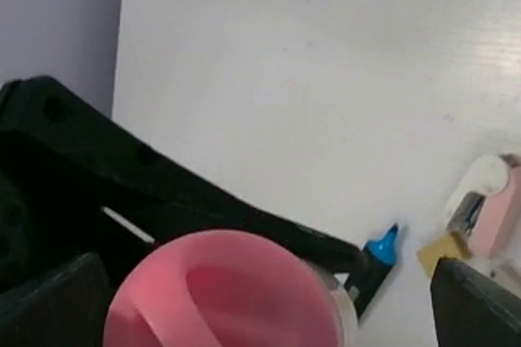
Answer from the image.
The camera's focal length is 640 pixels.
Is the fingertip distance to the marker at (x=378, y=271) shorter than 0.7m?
Yep.

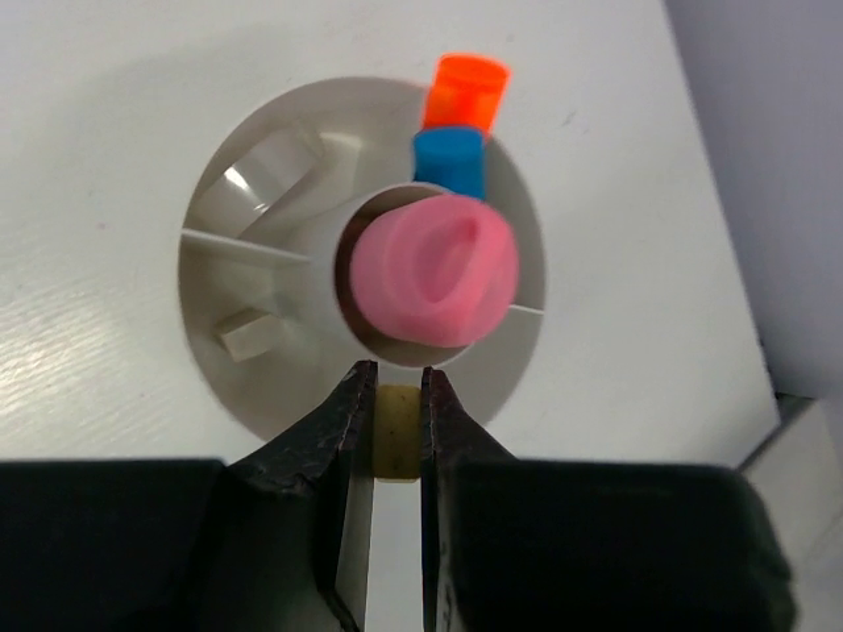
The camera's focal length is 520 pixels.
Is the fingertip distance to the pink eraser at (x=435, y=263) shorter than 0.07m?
Yep.

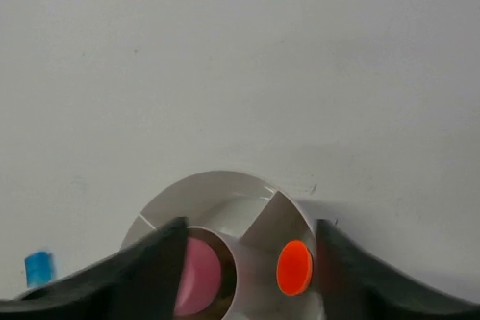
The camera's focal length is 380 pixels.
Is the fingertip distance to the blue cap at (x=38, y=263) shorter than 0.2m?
Nope.

